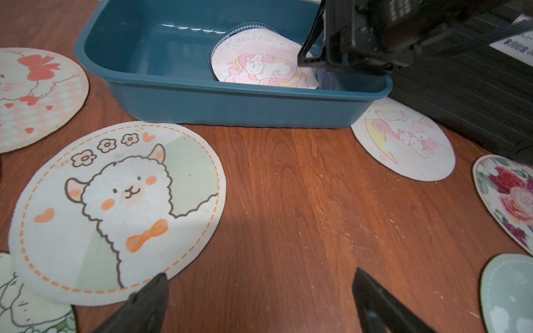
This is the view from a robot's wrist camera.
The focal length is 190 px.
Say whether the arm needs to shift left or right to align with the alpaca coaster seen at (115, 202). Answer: left
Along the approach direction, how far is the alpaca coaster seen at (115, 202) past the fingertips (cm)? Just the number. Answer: 8.2
